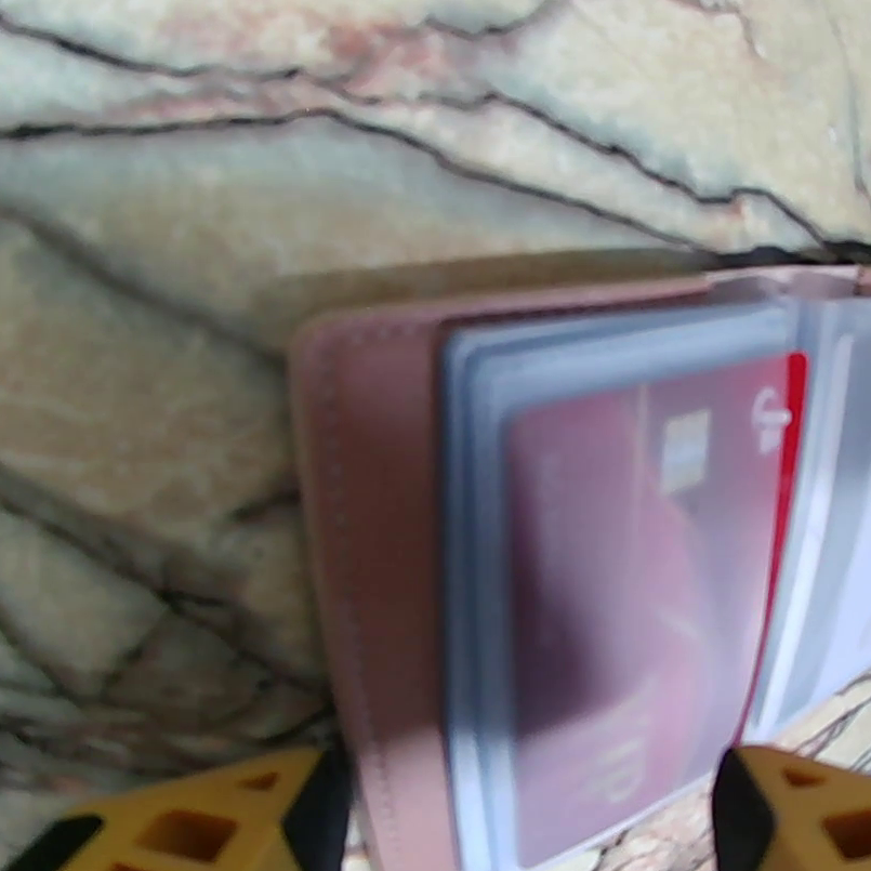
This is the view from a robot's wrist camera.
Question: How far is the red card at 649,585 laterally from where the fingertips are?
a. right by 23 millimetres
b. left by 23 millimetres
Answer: a

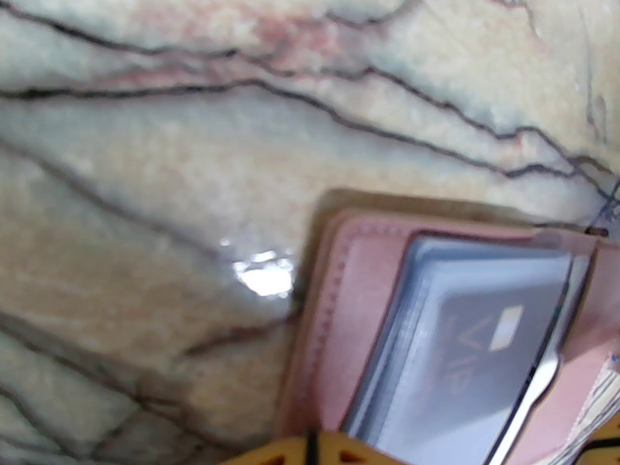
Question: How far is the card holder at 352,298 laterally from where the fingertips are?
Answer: Right by 12 millimetres.

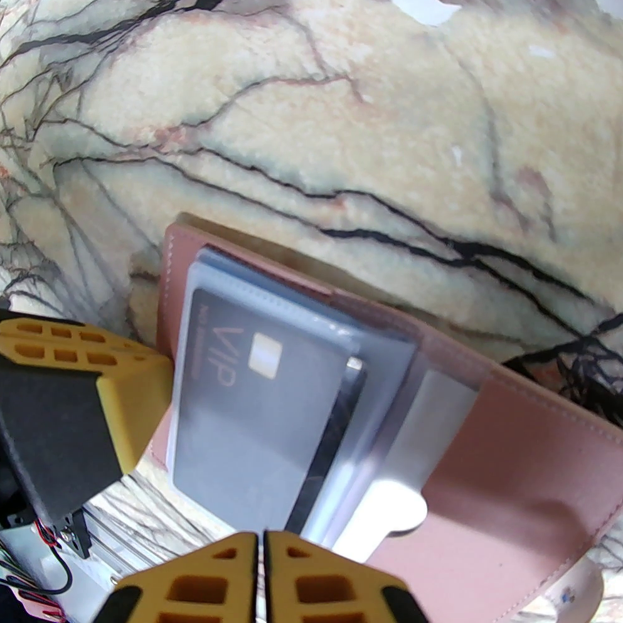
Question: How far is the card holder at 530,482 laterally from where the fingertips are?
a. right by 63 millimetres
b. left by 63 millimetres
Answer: a

